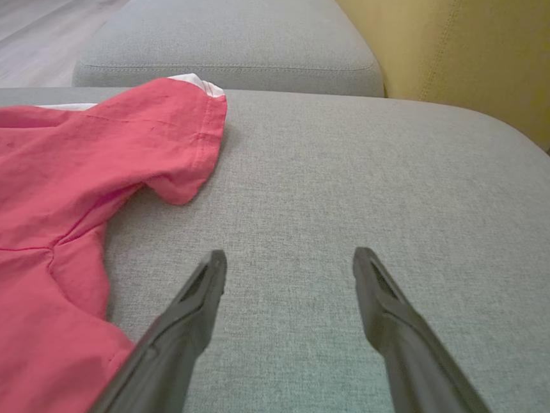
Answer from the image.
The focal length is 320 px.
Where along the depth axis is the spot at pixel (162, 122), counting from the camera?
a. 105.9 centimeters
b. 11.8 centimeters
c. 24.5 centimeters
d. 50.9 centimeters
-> c.
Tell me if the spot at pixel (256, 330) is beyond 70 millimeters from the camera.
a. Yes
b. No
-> a.
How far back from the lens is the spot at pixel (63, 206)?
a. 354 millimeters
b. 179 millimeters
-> b.
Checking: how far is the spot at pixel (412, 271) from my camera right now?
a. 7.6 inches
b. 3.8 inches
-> a.
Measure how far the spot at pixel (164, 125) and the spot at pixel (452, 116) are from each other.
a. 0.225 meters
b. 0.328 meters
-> b.
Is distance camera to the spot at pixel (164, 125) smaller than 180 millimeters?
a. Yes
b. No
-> b.
